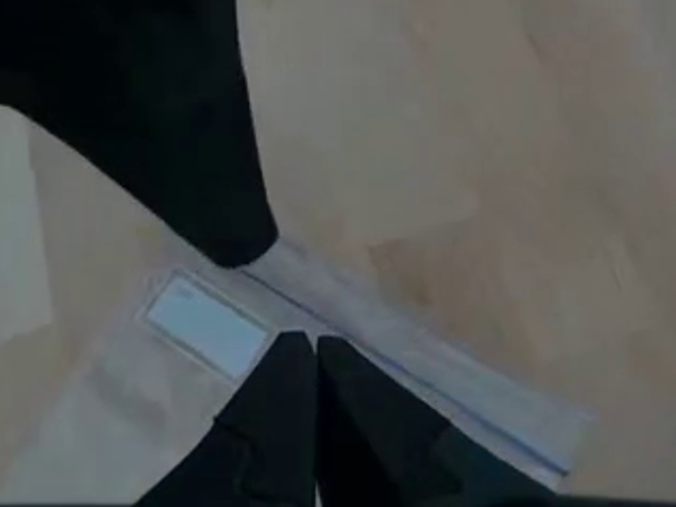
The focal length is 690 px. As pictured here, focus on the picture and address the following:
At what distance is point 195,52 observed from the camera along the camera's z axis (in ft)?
0.426

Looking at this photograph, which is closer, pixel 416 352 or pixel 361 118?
pixel 416 352

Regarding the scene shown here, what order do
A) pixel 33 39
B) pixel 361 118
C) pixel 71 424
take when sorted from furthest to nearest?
pixel 361 118, pixel 71 424, pixel 33 39

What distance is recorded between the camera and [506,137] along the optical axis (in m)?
0.275

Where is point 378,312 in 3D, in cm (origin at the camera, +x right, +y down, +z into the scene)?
(1.4, 2.1, 25.9)

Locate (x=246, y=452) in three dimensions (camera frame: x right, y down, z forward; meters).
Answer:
(-0.009, 0.019, 0.066)

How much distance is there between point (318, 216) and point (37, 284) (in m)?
0.121

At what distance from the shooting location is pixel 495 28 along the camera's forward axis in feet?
0.953

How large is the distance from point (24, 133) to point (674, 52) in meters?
0.271

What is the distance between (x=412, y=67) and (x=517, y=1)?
0.050 metres

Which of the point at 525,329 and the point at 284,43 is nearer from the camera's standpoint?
the point at 525,329

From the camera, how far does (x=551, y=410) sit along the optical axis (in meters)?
0.243

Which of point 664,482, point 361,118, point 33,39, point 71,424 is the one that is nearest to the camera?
point 33,39

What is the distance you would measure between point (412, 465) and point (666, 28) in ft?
0.882

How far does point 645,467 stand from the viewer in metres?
0.235

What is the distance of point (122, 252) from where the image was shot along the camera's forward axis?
0.906 feet

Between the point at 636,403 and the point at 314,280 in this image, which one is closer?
the point at 636,403

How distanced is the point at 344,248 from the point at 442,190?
0.043 m

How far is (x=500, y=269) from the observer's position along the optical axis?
0.851ft

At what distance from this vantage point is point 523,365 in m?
0.248

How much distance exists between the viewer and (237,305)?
264mm

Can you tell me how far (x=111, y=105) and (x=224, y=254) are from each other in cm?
4.0

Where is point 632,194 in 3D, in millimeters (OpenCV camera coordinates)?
(103, -21, 264)
